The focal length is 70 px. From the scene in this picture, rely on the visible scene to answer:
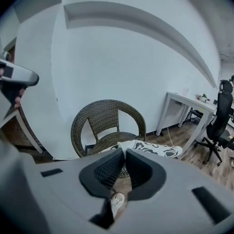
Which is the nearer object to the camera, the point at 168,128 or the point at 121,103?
the point at 121,103

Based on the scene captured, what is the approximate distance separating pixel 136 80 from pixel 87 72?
44.7 cm

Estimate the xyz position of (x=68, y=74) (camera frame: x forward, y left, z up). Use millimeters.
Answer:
(453, 405, 339)

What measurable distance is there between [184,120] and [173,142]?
0.822 metres

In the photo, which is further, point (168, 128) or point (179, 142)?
point (168, 128)

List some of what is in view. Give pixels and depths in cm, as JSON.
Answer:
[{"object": "chair", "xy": [107, 121], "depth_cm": 61.9}]

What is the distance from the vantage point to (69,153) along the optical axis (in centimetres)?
75.4

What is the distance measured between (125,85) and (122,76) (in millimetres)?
91

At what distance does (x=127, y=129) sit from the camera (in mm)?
867

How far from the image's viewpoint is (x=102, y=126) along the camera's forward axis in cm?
59.9

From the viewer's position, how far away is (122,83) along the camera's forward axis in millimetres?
594

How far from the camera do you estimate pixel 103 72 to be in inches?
20.21

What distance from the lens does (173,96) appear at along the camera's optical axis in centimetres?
66.8

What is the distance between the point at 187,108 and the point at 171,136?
0.679 metres

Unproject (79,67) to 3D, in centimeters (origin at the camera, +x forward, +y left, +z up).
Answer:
(44.9, 31.0, 39.2)

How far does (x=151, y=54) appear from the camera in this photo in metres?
0.487

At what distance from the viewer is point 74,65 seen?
434 millimetres

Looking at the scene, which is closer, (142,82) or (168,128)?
(142,82)
